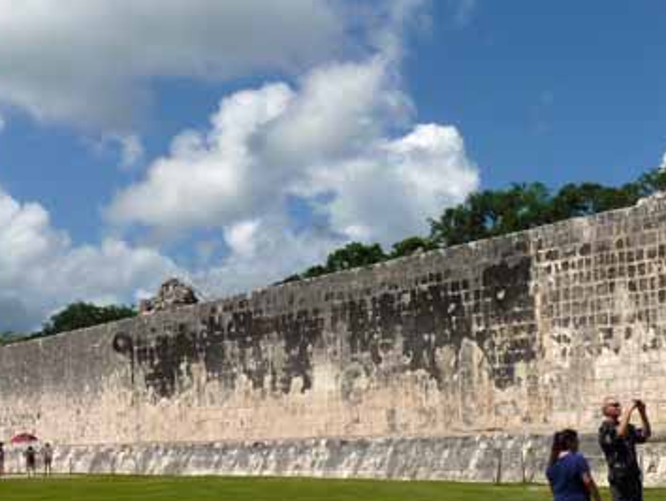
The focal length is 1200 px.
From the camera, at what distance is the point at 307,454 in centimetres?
2398

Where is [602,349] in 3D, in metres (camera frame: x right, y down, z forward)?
(4.51, 1.65, 19.85)

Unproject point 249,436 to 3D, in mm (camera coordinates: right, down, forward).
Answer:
(-1965, 4371, 28339)

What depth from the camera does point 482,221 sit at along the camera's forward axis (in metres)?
57.5

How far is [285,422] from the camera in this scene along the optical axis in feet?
89.1

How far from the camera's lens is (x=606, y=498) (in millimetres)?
14566

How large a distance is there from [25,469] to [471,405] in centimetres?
1825

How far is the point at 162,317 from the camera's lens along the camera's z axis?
3167cm

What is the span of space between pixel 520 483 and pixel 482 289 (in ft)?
15.3

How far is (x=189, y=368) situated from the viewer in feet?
100

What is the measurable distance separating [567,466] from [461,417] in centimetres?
1470

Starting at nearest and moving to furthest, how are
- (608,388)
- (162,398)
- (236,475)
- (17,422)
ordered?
(608,388)
(236,475)
(162,398)
(17,422)

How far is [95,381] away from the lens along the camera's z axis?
34.7 metres

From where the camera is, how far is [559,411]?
67.5 feet

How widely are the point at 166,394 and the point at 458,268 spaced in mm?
11276

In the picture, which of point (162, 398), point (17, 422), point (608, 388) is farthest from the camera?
point (17, 422)

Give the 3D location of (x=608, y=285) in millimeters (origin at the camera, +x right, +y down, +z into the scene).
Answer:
(4605, 581, 19905)

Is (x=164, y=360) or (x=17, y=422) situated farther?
(x=17, y=422)

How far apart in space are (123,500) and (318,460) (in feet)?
19.0

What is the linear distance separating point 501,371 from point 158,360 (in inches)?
495

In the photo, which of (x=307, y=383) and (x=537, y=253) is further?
(x=307, y=383)

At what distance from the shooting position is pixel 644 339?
19.2 metres

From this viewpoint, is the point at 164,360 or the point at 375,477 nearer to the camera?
the point at 375,477
